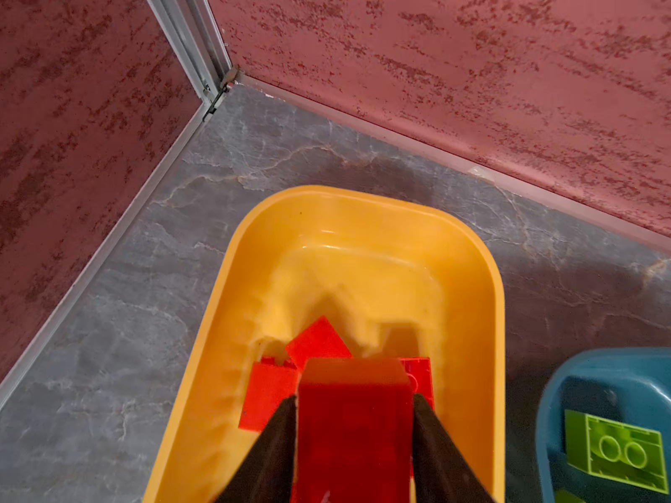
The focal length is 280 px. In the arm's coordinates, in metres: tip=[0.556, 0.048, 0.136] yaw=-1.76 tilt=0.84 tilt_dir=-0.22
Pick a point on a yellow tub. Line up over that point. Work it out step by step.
Yellow tub: pixel (376, 263)
Spot straight below the gripper: (350, 413)
Offset right in the picture ~ 0.025 m
Offset up in the picture ~ 0.087 m
Picture right, in the arm's axes = (cos(yaw), sin(yaw)) = (cos(-1.76), sin(-1.76)) = (-0.188, -0.982)
Picture up, in the arm's axes = (-sin(yaw), cos(yaw)) = (0.982, -0.188)
Move = offset right * picture right + offset up * picture up = 0.025 * (-0.188, -0.982) + 0.087 * (0.982, -0.188) = (0.081, -0.041) m
Goal = tip + move = (0.556, 0.048) + (0.081, -0.041) = (0.637, 0.007) m
Distance to move = sqrt(0.081**2 + (-0.041)**2) = 0.091 m
Lined up before the move (within 0.02 m)? 0.091 >= 0.02, so no
